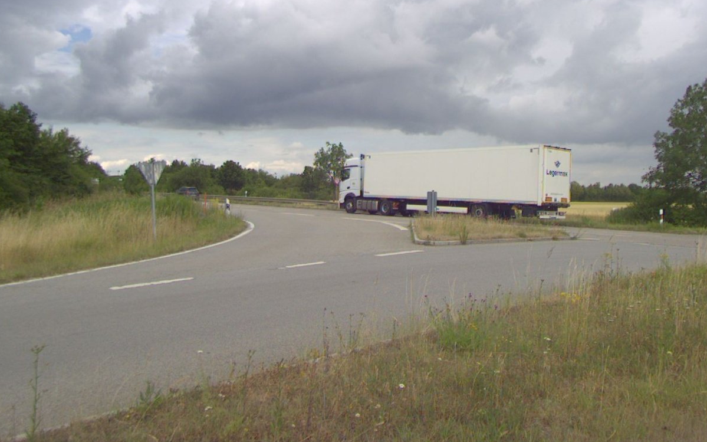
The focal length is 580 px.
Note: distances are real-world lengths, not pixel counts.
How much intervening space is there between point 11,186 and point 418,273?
2327 centimetres

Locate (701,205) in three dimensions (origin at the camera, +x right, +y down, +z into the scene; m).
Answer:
(20.49, -0.93, 34.68)

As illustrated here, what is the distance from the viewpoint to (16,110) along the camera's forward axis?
3301cm

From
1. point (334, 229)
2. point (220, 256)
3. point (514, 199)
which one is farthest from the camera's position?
point (514, 199)

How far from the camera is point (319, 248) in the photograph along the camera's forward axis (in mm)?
13546

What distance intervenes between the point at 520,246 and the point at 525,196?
15.9 meters

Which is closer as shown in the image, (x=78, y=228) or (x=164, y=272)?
(x=164, y=272)

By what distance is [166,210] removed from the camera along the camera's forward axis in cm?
2230

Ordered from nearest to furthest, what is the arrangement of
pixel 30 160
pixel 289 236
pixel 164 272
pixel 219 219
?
pixel 164 272 < pixel 289 236 < pixel 219 219 < pixel 30 160

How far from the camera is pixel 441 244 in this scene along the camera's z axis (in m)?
14.5

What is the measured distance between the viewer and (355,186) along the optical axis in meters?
39.8

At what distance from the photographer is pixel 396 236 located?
16565 mm

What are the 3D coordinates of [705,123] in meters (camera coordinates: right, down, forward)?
(19.92, -5.35, 33.04)

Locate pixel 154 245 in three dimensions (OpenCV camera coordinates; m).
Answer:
(-4.87, 0.58, 14.18)

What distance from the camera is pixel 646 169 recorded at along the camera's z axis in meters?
36.4

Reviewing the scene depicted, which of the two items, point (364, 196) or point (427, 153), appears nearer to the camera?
point (427, 153)

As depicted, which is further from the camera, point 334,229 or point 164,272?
point 334,229

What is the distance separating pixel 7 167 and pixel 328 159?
110 feet

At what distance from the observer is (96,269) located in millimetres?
10507

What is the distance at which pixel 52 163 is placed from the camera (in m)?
35.2

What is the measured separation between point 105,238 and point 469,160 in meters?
21.4

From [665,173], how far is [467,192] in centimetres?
1211

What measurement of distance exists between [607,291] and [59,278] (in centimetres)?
819
